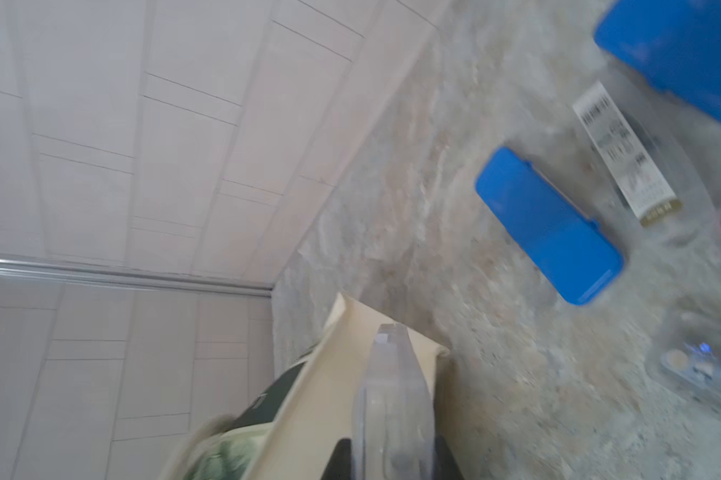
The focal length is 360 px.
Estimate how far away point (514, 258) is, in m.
0.35
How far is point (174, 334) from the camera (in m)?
0.86
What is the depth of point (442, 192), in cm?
45.5
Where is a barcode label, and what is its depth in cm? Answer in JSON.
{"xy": [643, 185], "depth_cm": 25.4}
